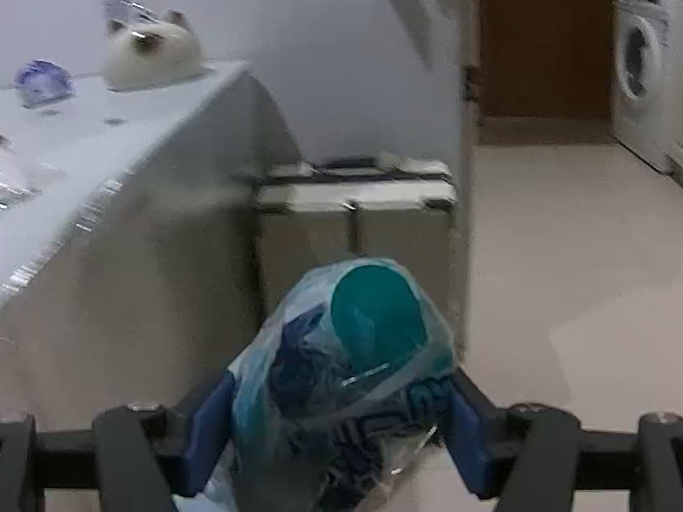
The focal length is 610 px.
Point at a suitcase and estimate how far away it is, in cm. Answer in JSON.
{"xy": [370, 207], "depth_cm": 100.8}
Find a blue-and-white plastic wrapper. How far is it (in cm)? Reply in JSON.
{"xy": [343, 380], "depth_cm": 12.3}
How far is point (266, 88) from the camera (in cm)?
117.2
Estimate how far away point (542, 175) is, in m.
2.54
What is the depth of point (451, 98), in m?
1.15
